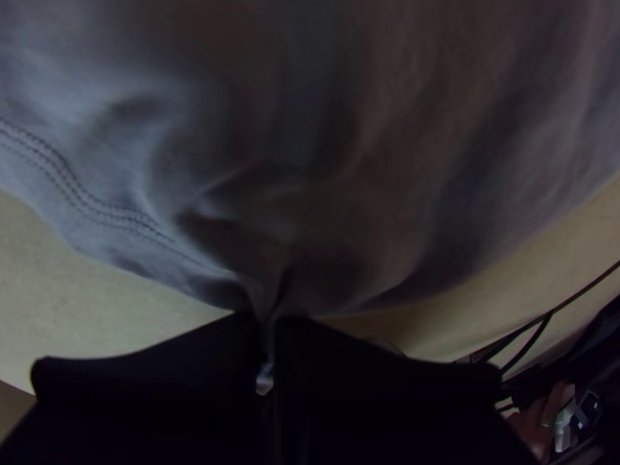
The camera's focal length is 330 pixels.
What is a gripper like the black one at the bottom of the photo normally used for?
It is used for grasping and holding objects.
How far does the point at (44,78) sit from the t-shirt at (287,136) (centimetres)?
~5.4 cm
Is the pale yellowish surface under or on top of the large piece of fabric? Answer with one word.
Under
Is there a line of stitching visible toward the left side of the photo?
Yes, a line of stitching can be seen on the left.
